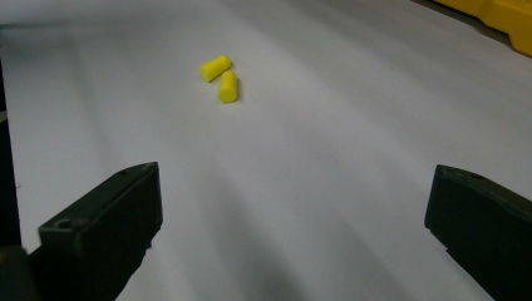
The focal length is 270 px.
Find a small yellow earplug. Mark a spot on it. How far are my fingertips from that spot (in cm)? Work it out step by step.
Where the fingertips would meet: at (287, 166), depth ≈ 11.2 cm
Small yellow earplug: at (213, 68), depth ≈ 19.9 cm
Forward = object depth − fingertip depth = 19.9 − 11.2 = 8.7 cm
Right of the fingertips ≈ -4.7 cm
Down from the fingertips ≈ -6.7 cm
Straight-line distance = √(forward² + right² + down²) = √(8.7² + (-4.7)² + (-6.7)²) = 11.9 cm
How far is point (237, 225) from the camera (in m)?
0.137
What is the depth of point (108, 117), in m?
0.197
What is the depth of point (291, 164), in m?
0.153
